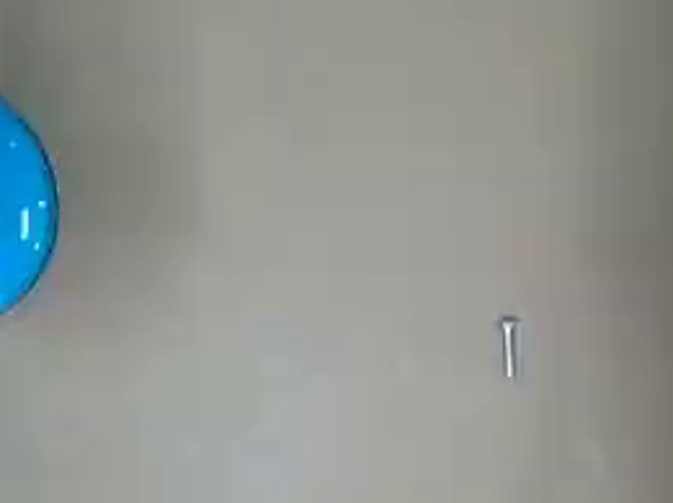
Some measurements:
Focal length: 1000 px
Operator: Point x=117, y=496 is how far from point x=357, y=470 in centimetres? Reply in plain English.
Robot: 14.6cm or so.
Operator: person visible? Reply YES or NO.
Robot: NO
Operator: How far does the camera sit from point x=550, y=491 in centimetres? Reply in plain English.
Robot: It's about 57.0cm away.
